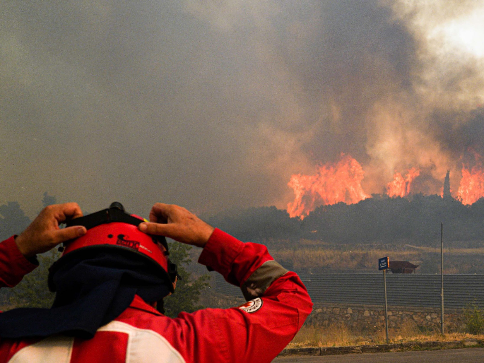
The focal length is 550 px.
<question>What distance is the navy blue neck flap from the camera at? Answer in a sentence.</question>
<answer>The image puts the navy blue neck flap at a depth of 113 cm.</answer>
